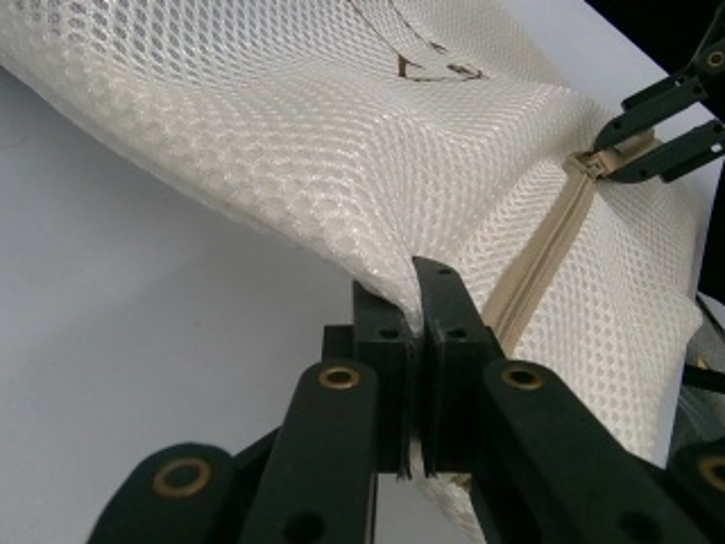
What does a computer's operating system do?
It manages the computer's hardware and lets other programs run on it.
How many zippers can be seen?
One zipper.
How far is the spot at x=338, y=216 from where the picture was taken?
89 mm
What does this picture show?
Black robot grippers are holding a white mesh fabric item with a beige zipper above a pale surface.
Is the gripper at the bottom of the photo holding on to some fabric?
Yes, it is.
